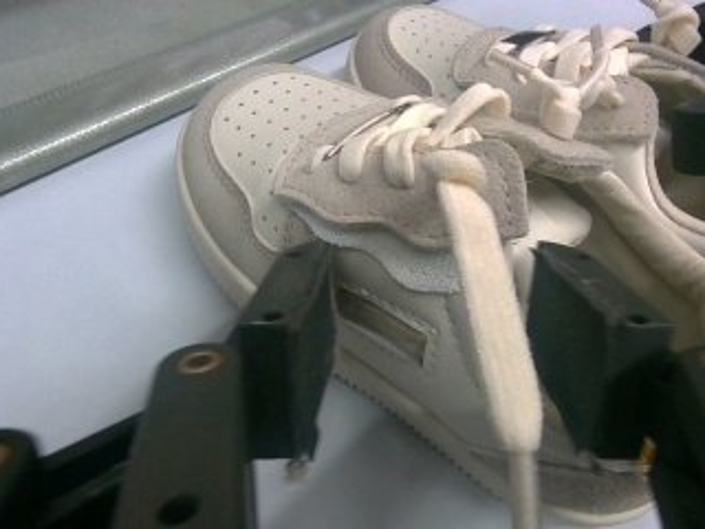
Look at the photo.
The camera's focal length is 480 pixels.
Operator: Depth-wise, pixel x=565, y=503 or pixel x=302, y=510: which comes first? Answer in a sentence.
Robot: It looks like pixel x=565, y=503 is nearer.
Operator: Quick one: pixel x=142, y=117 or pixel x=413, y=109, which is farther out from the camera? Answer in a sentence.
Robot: That would be pixel x=142, y=117.
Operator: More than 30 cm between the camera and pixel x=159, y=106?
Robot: No
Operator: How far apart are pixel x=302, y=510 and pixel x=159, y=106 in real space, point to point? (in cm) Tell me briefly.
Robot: Around 13.9 cm, point to point.
